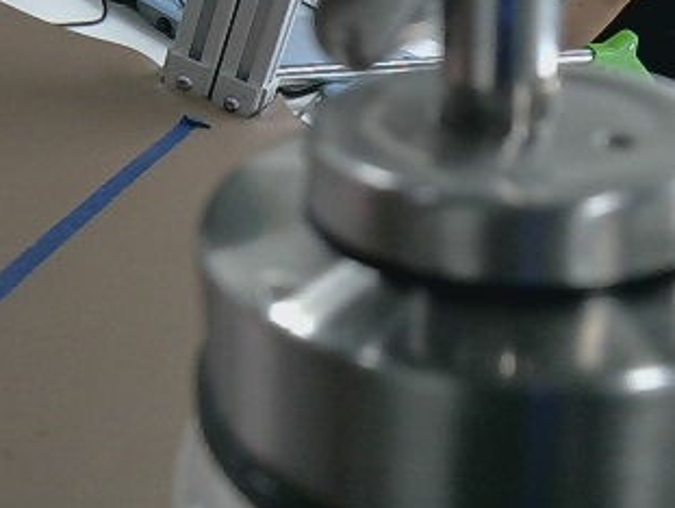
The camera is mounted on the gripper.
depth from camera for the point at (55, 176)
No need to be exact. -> 0.51 metres.
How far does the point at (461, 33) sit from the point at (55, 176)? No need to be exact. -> 0.31 metres.
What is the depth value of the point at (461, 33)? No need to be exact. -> 0.25 metres.
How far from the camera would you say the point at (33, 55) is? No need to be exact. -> 0.62 metres.
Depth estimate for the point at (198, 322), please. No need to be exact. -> 0.45 metres.
